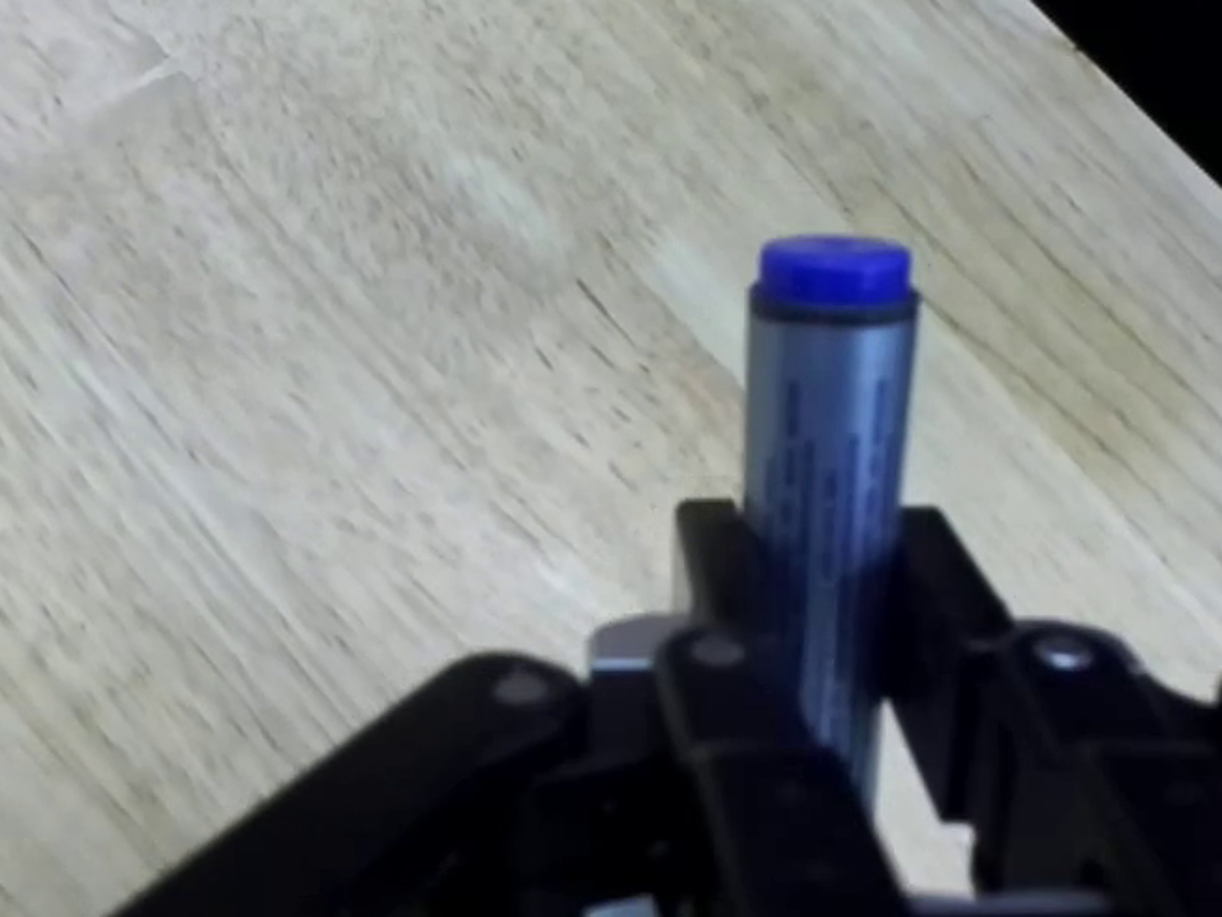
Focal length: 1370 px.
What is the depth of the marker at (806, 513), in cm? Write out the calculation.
Real size ≈ 1.7 cm
Edges: (744, 508), (899, 521)
Apparent size = √((899 - 744)² + (521 - 508)²) = 156 px
Depth = focal length × real size / apparent size = 1370 × 1.7 / 156 = 14.9 cm
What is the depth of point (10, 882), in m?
0.26
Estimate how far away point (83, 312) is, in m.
0.29
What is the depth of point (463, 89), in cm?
32.6
